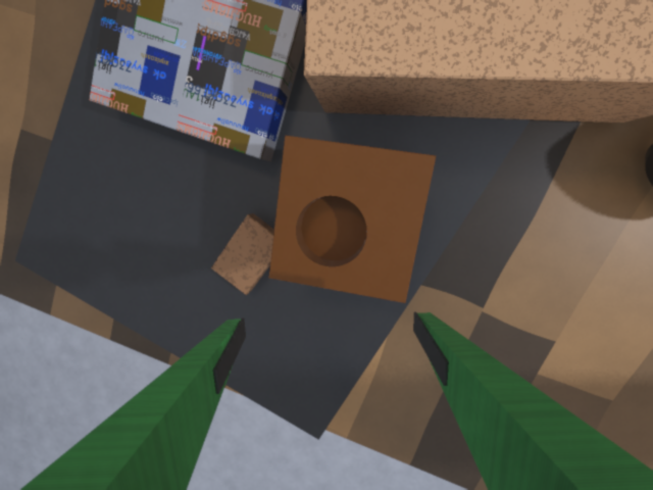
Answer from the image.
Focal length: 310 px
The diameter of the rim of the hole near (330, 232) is 3.8 cm.
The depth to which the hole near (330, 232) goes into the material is 1.5 cm.
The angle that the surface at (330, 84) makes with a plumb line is 0 degrees.
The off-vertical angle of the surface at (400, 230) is 90 degrees.
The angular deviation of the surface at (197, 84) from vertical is 90 degrees.
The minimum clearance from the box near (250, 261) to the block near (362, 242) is 0.7 cm.
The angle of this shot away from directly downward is 13 degrees.
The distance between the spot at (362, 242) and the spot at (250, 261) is 9.7 cm.
